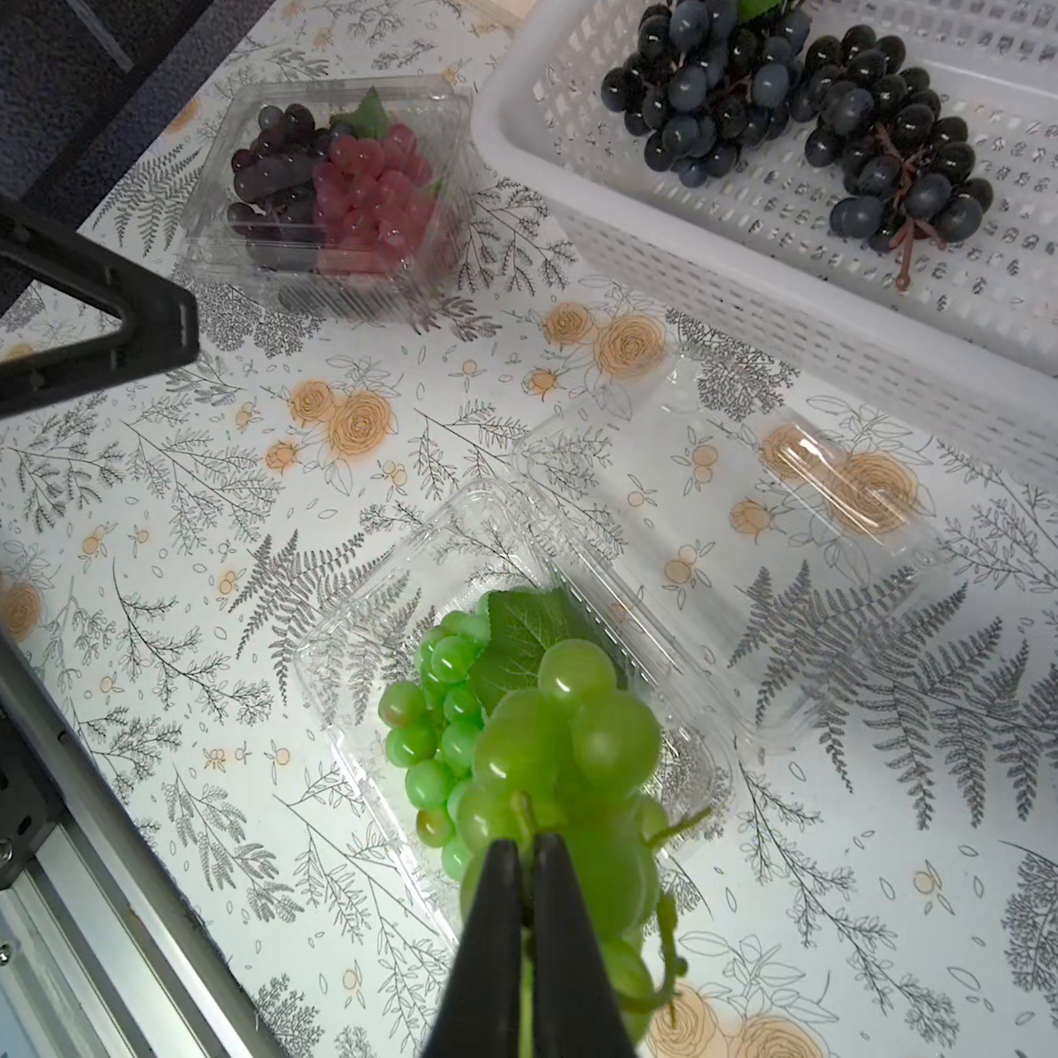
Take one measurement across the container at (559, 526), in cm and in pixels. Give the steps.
True size ≈ 19.5 cm
Edge pixels: (475, 479), (729, 784)
Size in the image = √((729 − 475)² + (784 − 479)²) = 397 px
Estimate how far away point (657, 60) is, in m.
0.299
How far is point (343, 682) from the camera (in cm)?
32.8
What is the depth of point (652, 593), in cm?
30.1
